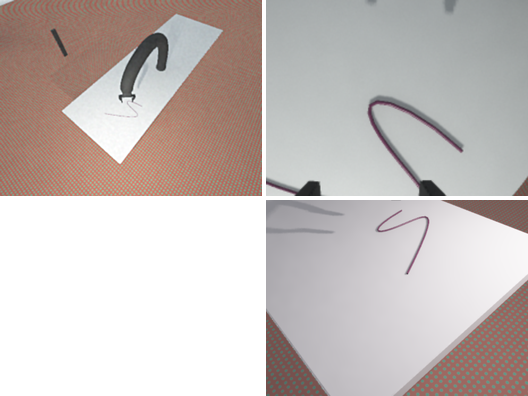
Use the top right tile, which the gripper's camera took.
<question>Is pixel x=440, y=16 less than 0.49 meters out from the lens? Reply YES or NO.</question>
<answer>YES</answer>
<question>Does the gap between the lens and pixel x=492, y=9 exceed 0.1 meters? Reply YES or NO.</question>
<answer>YES</answer>
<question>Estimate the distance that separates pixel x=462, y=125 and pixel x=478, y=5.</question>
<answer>The distance separating pixel x=462, y=125 and pixel x=478, y=5 is roughly 0.163 meters.</answer>
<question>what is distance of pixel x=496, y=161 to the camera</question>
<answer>In this image, the depth of pixel x=496, y=161 is roughly 0.223 meters.</answer>
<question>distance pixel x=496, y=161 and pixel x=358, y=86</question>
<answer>The distance from pixel x=496, y=161 to pixel x=358, y=86 is 0.198 meters.</answer>
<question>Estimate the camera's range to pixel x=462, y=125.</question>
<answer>The distance from the camera to pixel x=462, y=125 is 0.219 meters.</answer>
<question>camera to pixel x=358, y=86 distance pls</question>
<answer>The estimated depth of pixel x=358, y=86 from the camera is 0.207 meters.</answer>
